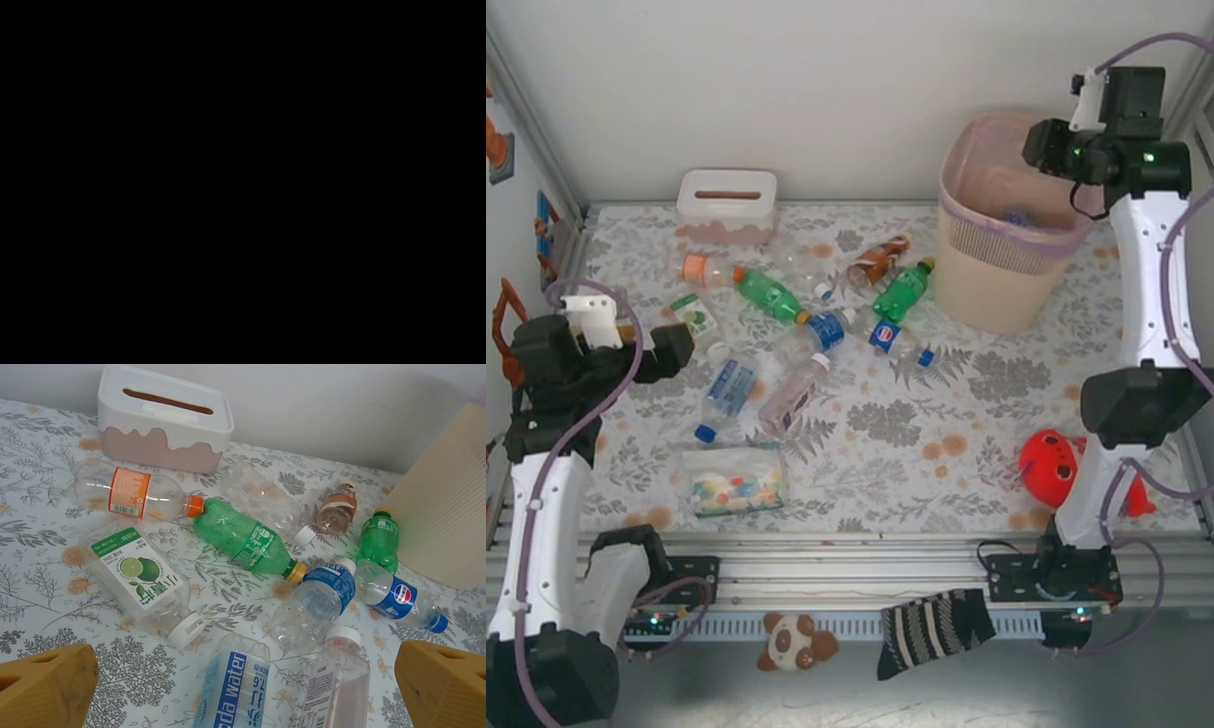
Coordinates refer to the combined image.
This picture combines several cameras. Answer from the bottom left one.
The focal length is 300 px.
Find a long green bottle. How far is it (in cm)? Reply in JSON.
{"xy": [242, 540], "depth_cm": 37.7}
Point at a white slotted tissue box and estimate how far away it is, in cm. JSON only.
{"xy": [163, 417], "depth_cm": 40.8}
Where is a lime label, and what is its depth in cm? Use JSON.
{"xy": [137, 577], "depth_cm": 30.9}
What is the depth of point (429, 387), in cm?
63.4
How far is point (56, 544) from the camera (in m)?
0.343
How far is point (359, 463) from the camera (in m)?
0.775
